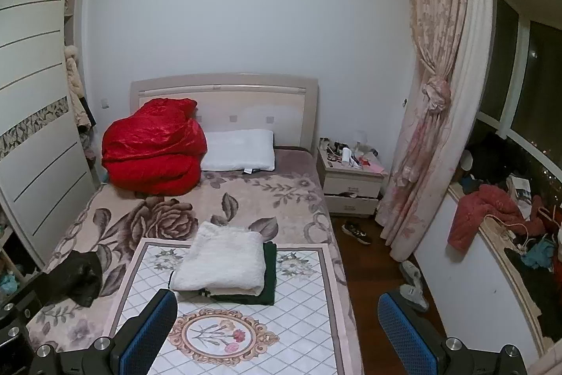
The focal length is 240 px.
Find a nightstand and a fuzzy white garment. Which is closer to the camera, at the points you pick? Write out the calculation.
Nightstand: at (338, 179), depth: about 162.0 cm
Fuzzy white garment: at (223, 260), depth: about 76.3 cm
Depths: 76.3 < 162.0
Answer: fuzzy white garment
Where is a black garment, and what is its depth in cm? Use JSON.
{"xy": [76, 278], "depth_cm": 69.1}
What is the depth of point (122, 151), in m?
1.052
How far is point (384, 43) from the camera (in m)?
1.249
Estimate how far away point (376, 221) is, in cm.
179.8
